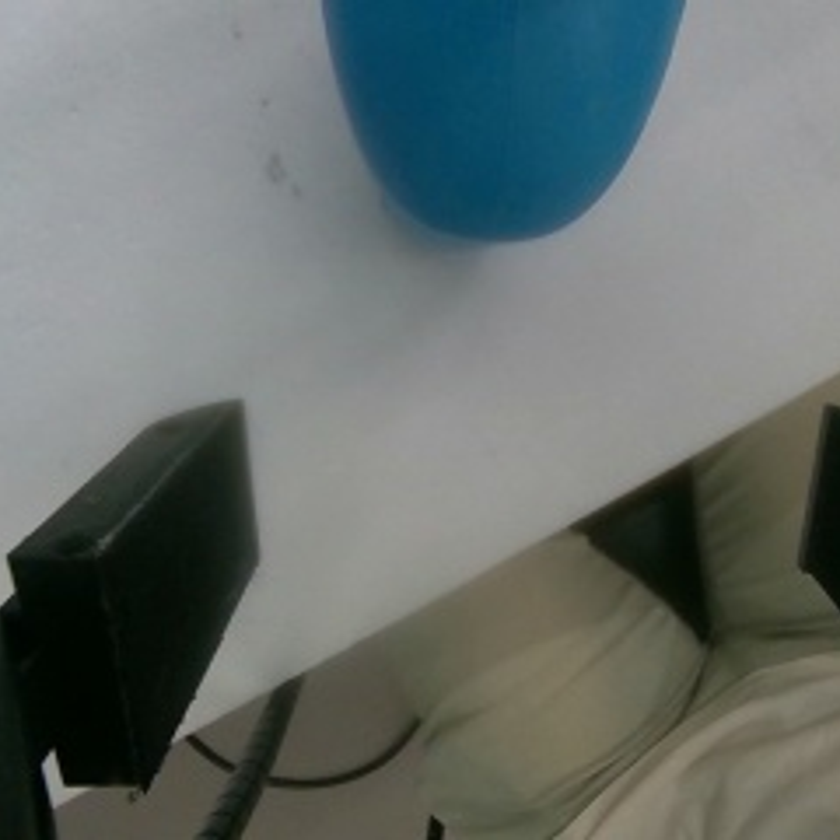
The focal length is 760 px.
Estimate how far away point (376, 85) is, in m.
0.102
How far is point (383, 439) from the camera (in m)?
0.275
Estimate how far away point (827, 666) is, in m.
0.429
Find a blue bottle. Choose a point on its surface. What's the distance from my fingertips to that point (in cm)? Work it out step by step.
Where the fingertips would meet: pixel (520, 471), depth ≈ 11.4 cm
Blue bottle: pixel (498, 89), depth ≈ 9.6 cm
Forward = object depth - fingertip depth = 9.6 - 11.4 = -1.8 cm
Right of the fingertips ≈ -0.4 cm
Down from the fingertips ≈ -4.9 cm
Straight-line distance = √(forward² + right² + down²) = √((-1.8)² + (-0.4)² + (-4.9)²) = 5.2 cm
